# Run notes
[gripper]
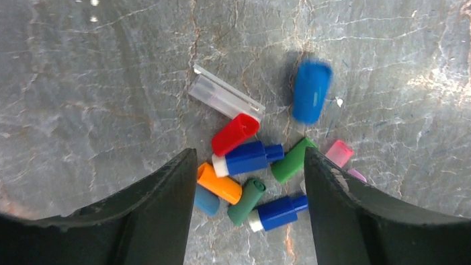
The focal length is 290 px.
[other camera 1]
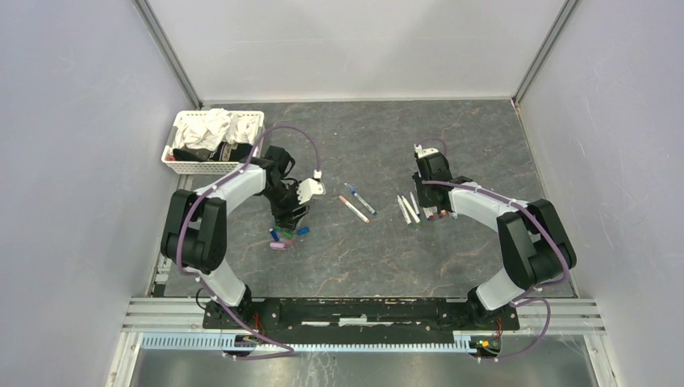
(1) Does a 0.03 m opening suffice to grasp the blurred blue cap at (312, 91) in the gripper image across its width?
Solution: yep
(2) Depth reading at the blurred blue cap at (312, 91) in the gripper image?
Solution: 0.143 m
